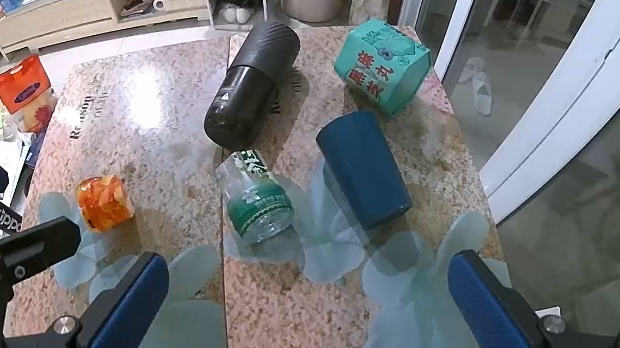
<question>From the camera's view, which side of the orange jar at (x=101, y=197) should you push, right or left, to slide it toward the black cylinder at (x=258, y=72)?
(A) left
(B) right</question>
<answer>(A)</answer>
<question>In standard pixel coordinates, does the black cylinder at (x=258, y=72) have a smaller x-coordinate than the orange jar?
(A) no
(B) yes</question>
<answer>(A)</answer>
